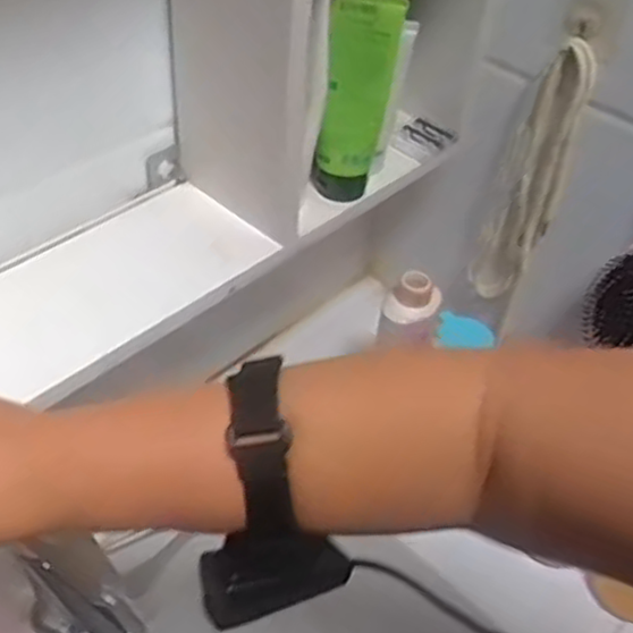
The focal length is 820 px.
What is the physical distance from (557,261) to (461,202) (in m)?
0.102

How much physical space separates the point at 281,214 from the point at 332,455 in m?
0.237

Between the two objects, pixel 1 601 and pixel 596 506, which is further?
pixel 1 601

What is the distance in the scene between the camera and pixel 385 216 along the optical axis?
2.592ft

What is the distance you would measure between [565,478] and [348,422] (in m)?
0.092

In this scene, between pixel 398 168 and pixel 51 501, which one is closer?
pixel 51 501

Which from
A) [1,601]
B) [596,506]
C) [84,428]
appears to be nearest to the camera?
[596,506]

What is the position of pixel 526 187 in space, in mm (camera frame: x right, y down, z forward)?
(182, -112, 705)

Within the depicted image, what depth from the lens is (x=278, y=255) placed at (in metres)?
0.551

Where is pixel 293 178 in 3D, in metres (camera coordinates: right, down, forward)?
(-0.015, -0.091, 0.537)

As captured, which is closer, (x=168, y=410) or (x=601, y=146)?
(x=168, y=410)

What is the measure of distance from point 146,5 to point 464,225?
0.375 meters

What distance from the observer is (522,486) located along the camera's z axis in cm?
33.9

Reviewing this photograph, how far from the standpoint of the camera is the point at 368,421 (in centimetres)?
35.8

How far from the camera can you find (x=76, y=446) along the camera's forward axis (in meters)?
0.356

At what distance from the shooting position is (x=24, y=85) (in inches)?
22.27

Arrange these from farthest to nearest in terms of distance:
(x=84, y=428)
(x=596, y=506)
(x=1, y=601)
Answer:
(x=1, y=601) > (x=84, y=428) > (x=596, y=506)

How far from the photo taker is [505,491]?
34.3 centimetres

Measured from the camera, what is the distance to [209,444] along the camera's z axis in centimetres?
36.3

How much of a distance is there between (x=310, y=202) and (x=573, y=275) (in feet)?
0.933

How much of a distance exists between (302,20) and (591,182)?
0.333 meters

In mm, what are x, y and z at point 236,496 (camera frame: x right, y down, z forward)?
(-35, 79, 364)

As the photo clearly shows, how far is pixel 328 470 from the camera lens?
0.361 metres
